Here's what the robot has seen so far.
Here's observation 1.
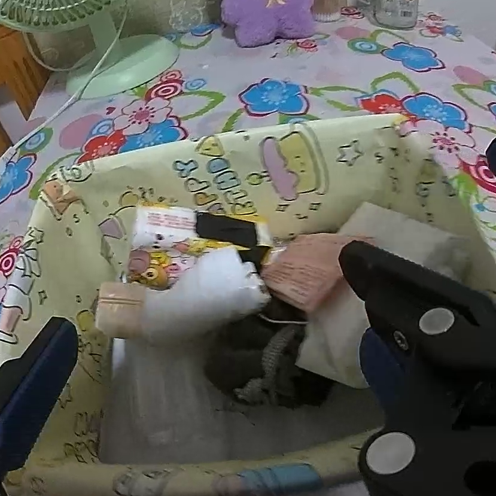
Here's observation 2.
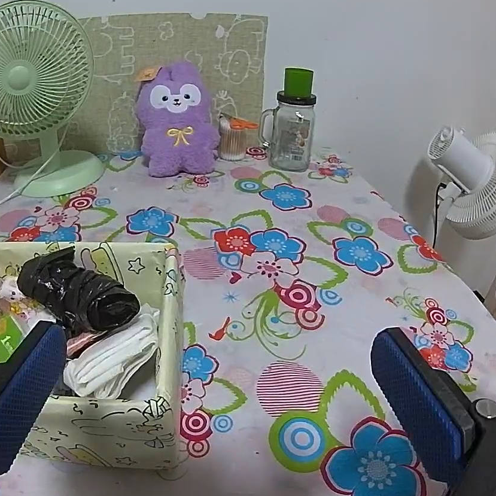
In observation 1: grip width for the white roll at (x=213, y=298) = 0.03 m
